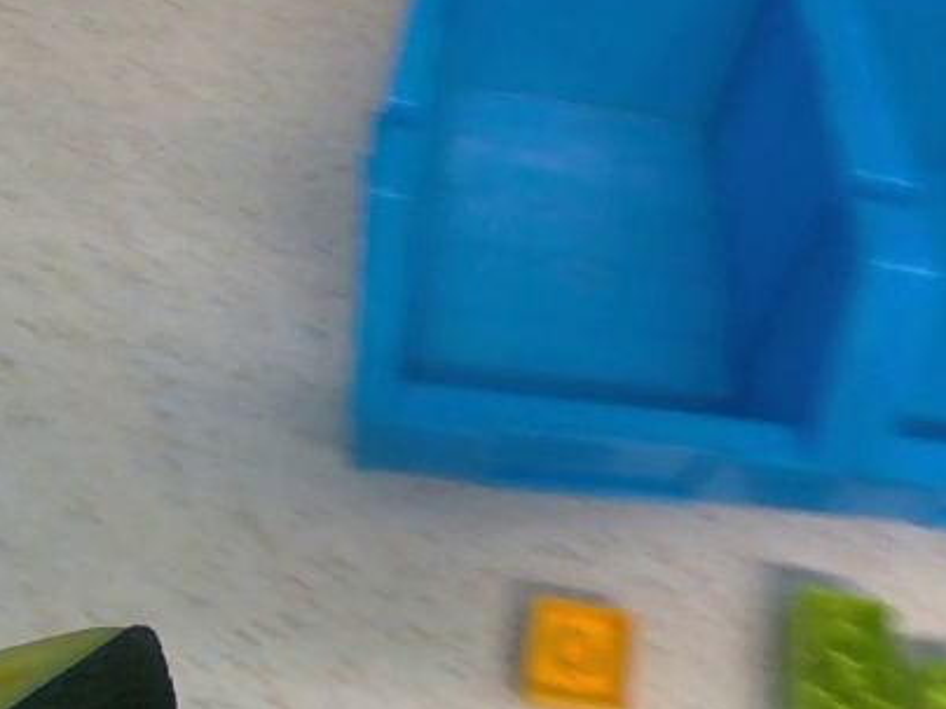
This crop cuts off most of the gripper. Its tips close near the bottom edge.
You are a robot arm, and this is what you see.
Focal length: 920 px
Q1. Which way, and how far, should the hand shift sideways to be centered on the orange square brick? I need it in centimeters. Count left as positive.
A1. +0.9

Q2. How far ahead of the fingertips is the orange square brick, measured along the gripper's pointing direction? I need it in centimeters.
A2. 14.2

